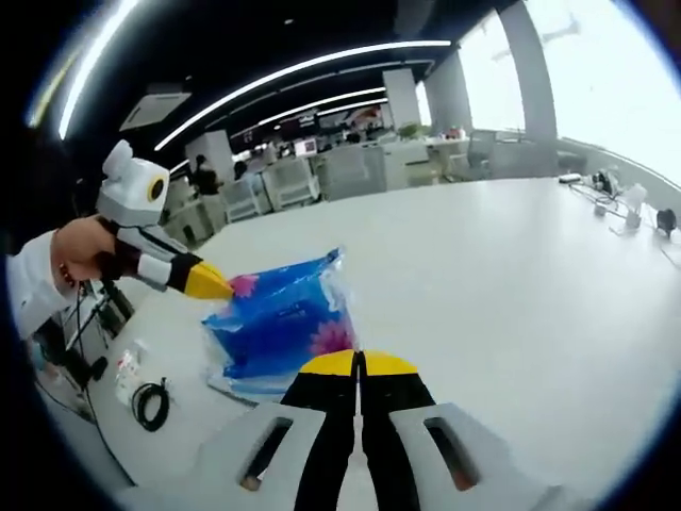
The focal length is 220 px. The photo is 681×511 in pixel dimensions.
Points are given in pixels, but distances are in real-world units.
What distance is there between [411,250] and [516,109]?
3.048 metres

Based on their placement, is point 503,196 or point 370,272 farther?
point 503,196

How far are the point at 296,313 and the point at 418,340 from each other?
0.231m

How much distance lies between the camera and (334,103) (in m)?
4.721

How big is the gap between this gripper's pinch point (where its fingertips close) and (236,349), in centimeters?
10.9

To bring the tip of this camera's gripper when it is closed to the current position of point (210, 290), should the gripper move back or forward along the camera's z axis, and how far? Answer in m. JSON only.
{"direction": "forward", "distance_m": 0.046}

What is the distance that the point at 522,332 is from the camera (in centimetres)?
24.7

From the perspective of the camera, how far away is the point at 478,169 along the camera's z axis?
231.8 centimetres

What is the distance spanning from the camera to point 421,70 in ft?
14.100

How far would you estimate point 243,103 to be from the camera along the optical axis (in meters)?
4.011

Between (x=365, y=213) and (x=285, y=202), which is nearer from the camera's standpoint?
(x=365, y=213)

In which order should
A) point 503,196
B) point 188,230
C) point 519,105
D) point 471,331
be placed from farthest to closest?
point 188,230
point 519,105
point 503,196
point 471,331

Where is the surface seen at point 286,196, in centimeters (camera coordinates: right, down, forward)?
(-79.7, -63.7, 261.6)

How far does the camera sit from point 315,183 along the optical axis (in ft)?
8.926

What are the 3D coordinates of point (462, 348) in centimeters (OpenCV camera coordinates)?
(15.3, 13.9, 26.5)

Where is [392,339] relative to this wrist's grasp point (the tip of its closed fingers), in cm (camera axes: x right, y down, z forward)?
(4.8, 8.0, 18.7)

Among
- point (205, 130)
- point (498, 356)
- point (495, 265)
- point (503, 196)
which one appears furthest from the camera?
point (205, 130)

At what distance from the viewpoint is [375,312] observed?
0.372 meters

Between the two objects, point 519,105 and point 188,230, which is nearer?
point 519,105

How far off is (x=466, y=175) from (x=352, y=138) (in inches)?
142.99

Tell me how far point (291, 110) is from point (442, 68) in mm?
3745

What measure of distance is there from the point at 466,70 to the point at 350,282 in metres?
4.508

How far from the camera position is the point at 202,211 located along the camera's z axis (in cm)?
347.5

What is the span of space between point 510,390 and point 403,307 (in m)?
0.224

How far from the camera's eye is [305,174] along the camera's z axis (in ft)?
8.253

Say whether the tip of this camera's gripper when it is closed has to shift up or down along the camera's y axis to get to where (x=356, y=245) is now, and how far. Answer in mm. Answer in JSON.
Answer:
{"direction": "up", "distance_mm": 64}

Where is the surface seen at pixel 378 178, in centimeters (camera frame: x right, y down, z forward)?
(17.7, -48.4, 149.1)
